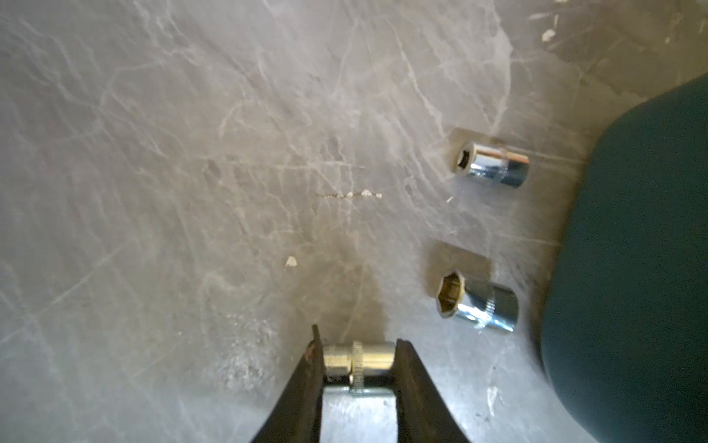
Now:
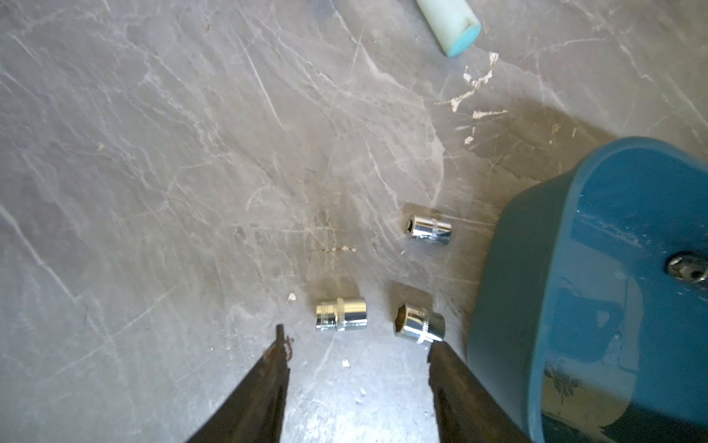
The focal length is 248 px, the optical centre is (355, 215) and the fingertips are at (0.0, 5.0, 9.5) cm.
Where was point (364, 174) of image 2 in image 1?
[393, 84]
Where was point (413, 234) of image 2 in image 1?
[469, 171]
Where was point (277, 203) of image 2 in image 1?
[265, 125]
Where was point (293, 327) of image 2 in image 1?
[294, 303]
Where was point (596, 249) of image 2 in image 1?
out of view
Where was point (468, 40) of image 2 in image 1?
out of view
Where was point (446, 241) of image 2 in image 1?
[518, 182]
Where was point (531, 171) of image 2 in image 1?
[637, 83]
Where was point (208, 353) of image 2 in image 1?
[174, 339]
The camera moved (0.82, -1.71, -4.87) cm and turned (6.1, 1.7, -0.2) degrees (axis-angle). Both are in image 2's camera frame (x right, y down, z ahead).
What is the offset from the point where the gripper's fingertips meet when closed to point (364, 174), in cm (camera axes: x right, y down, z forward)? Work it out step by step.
Match in image 1: (393, 84)
Lens distortion: small
With the camera's turn undone = (393, 84) rotated by (-6.1, -1.7, 0.2) degrees = (384, 117)
Parallax in y = 117 - 174 = -57 px
Pixels from centre = 117 - 215 = -98 px
Depth = (focal length * move down - pixels from centre * move ahead) / parallax = (248 * (-1.71) - (-98) * (-4.87)) / (-57) = (-424.08 - 477.26) / (-57) = -901.34 / (-57) = 15.8 cm
Right of the camera ~ 0.6 cm
Down from the camera ~ -2.4 cm
From the fingertips = (right, down, depth) - fingertips = (0.6, -2.4, 15.8) - (0.0, 5.0, 9.5) = (0.6, -7.4, 6.3) cm
Is that point where the fingertips would close? no
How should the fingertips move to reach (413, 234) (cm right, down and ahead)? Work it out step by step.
Match in image 1: (469, 171)
Lens distortion: small
With the camera's turn undone = (469, 171) rotated by (-6.1, -1.7, 0.2) degrees = (459, 199)
Parallax in x = 459 - 413 = 46 px
Pixels from centre = 459 - 355 = 104 px
Depth = (focal length * move right - pixels from centre * move ahead) / parallax = (248 * 0.82 - 104 * (-4.87)) / 46 = (203.36 - (-506.48)) / 46 = 709.84 / 46 = 15.4 cm
Right of the camera = (x - centre x) * depth / focal length = (413 - 355) * 15.4 / 248 = 3.6 cm
Down from the camera = (y - centre y) * depth / focal length = (234 - 215) * 15.4 / 248 = 1.2 cm
From the fingertips = (right, down, depth) - fingertips = (3.6, 1.2, 15.4) - (0.0, 5.0, 9.5) = (3.6, -3.8, 5.9) cm
Is that point where the fingertips would close? no
